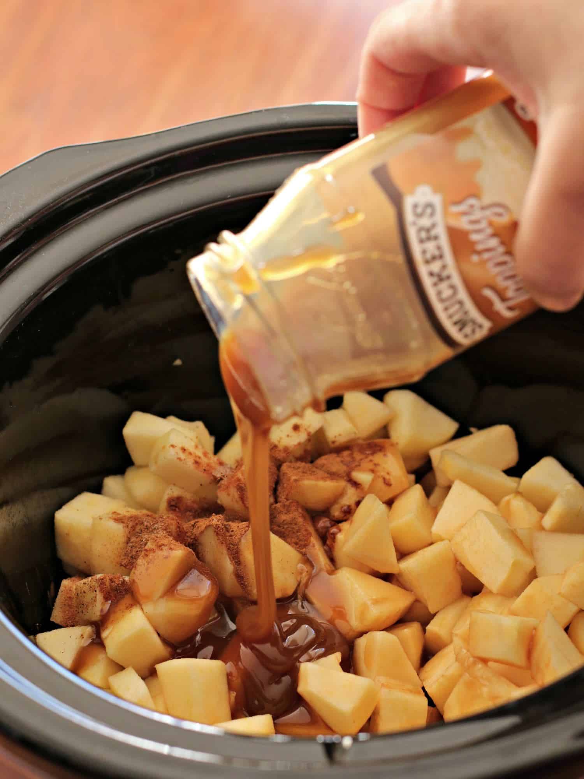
1. Width of the diced apple chunk at (357, 601) please.
20 millimeters
2. If I'm looking through this camera, how far away is the diced apple chunk at (357, 601)?
378 millimeters
3. What size is the diced apple chunk at (357, 601) along its longest edge?
30 millimeters
